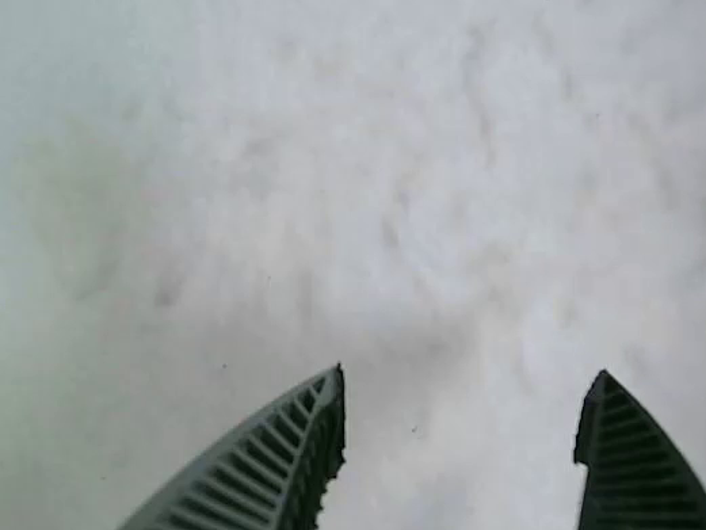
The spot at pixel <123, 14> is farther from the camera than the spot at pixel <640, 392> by 5.4 cm.
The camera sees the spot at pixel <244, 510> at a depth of 8.8 cm.
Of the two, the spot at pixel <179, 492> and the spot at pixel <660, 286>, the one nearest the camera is the spot at pixel <179, 492>.
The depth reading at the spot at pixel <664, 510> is 8.4 cm.
